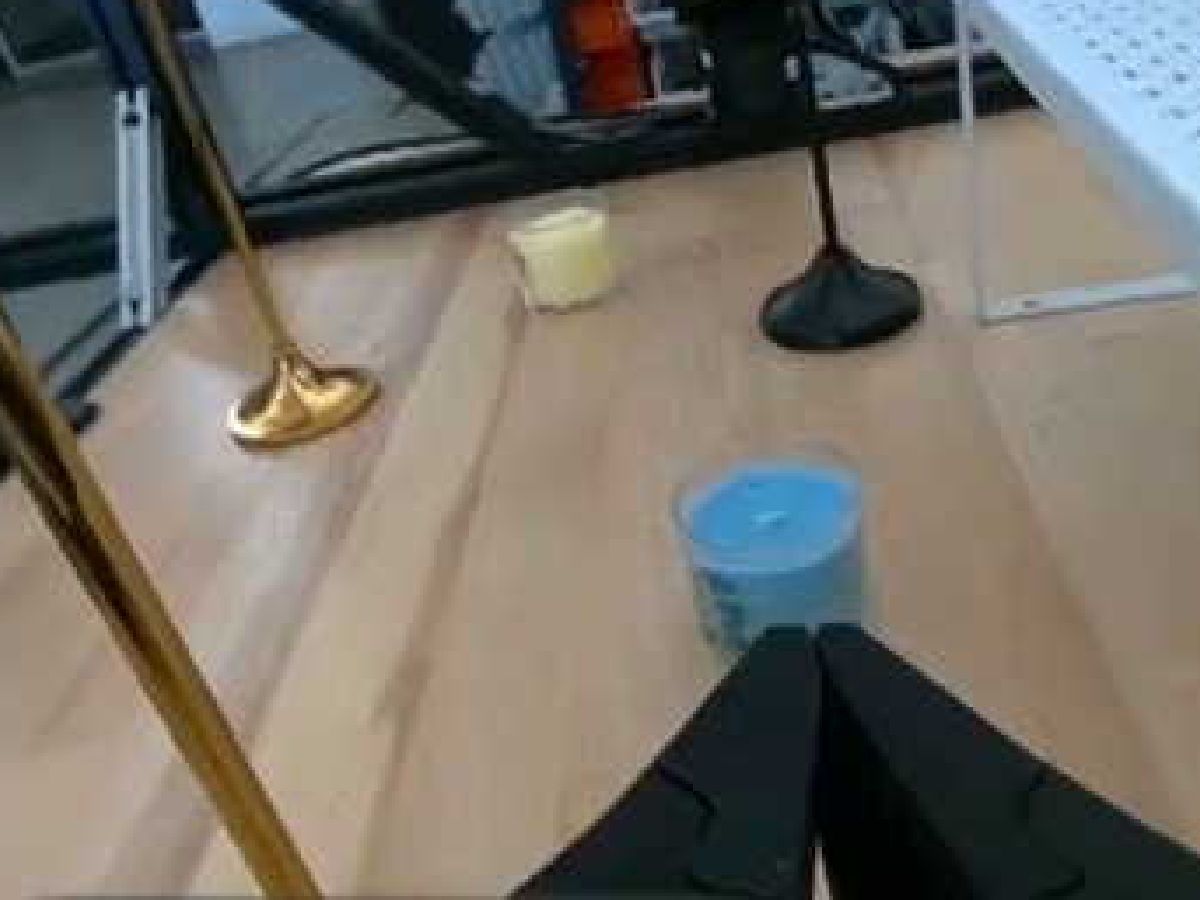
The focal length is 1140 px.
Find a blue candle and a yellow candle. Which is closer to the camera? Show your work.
Blue candle: pixel (767, 509), depth ≈ 31.2 cm
Yellow candle: pixel (558, 236), depth ≈ 54.2 cm
Compare the depths: 31.2 < 54.2
Closer to the camera: blue candle
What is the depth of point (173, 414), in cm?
53.5
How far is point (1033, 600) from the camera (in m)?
0.32
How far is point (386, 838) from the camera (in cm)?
28.4
